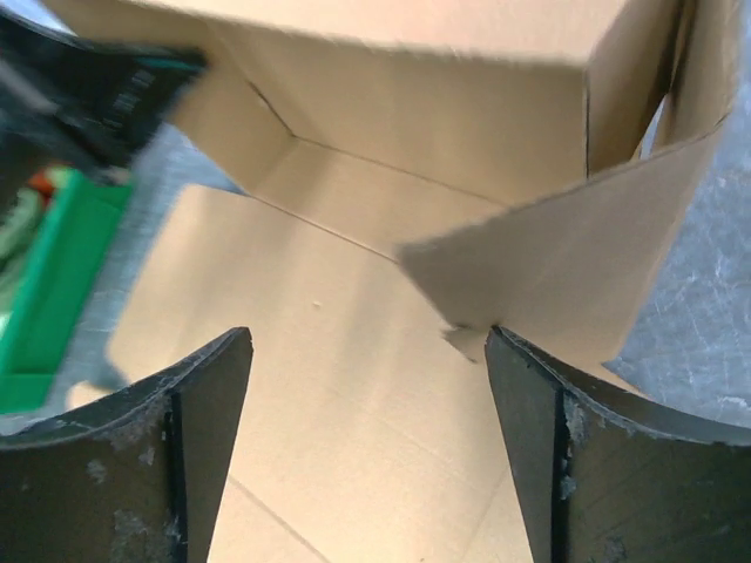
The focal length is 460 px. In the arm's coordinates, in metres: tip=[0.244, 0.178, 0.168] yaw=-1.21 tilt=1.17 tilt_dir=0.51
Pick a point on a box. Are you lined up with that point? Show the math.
Box: at (447, 143)
Going straight down, the gripper lands at: (445, 371)
Gap right in the image ≈ 0.019 m
Gap up in the image ≈ 0.120 m
Image right, in the arm's axes = (cos(yaw), sin(yaw)) = (cos(-1.21), sin(-1.21)) = (0.353, -0.936)
Image up, in the arm's axes = (-sin(yaw), cos(yaw)) = (0.936, 0.353)
Move = gap right * image right + gap up * image up = 0.019 * (0.353, -0.936) + 0.120 * (0.936, 0.353) = (0.119, 0.025) m
Goal = tip + move = (0.244, 0.178) + (0.119, 0.025) = (0.363, 0.203) m
Length of the move = sqrt(0.119^2 + 0.025^2) = 0.122 m
Lined up (within 0.02 m)? 0.122 >= 0.02, so no
